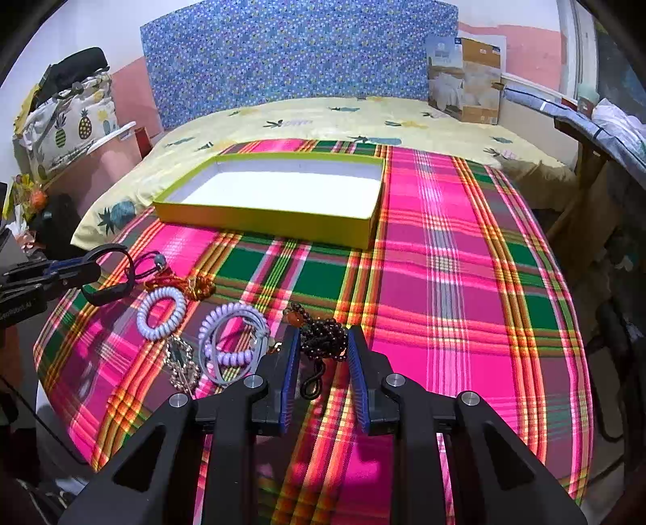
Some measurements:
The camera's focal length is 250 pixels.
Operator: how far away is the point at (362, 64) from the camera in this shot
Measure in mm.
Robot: around 1082 millimetres
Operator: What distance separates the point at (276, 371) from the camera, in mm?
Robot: around 82 millimetres
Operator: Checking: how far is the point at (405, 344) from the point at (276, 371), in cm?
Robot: around 10.7 centimetres
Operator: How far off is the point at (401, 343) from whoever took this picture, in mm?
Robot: around 159 millimetres
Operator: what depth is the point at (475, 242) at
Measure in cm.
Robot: around 22.3 centimetres
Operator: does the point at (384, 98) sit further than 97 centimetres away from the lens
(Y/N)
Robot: Y
